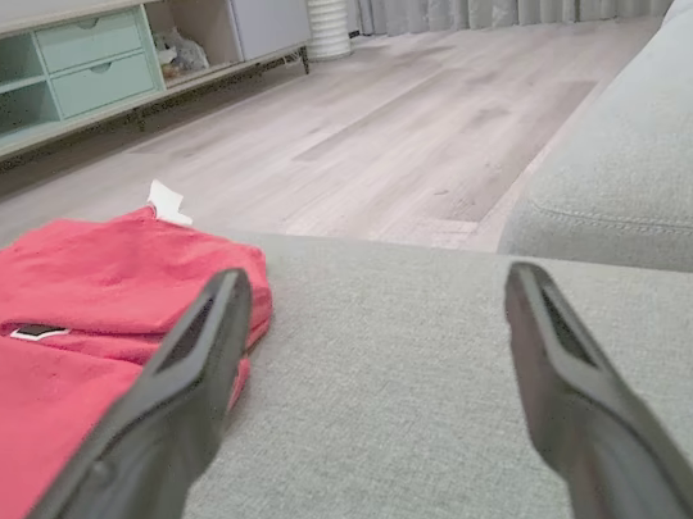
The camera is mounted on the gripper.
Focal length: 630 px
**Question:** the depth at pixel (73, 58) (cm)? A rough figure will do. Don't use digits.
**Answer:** Two hundred twelve centimetres.

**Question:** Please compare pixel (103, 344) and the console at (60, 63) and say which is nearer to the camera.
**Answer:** Pixel (103, 344).

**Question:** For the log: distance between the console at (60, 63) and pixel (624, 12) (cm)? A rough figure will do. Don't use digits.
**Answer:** Two hundred seventy-five centimetres.

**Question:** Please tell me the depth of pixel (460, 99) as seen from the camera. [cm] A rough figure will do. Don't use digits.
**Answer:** Two hundred twenty-seven centimetres.

